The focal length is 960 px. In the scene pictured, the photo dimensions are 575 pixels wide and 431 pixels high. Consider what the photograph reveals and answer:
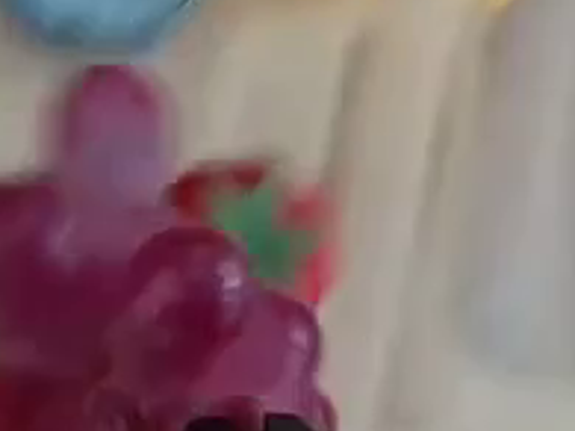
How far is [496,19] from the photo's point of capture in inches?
16.35

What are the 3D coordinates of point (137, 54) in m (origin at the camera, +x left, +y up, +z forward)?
(0.057, 0.060, 0.365)

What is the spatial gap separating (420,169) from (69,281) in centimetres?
29.0

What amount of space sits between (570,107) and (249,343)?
332 millimetres

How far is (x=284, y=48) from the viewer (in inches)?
15.15

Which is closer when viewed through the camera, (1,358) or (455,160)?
(1,358)

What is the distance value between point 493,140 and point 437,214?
4.0 cm

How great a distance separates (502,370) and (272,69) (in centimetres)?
14.8

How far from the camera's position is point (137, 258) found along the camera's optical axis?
0.116m

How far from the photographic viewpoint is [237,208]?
30.1cm

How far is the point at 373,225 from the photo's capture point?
1.248 ft

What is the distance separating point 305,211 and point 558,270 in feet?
0.452

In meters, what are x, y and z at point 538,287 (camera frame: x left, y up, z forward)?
(-0.098, -0.029, 0.395)

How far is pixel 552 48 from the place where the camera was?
0.420 metres

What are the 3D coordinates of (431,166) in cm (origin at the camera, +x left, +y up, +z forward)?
(-5.6, 1.9, 39.3)

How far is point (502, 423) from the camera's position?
0.379 m

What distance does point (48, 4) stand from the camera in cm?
33.0

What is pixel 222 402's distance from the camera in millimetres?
108
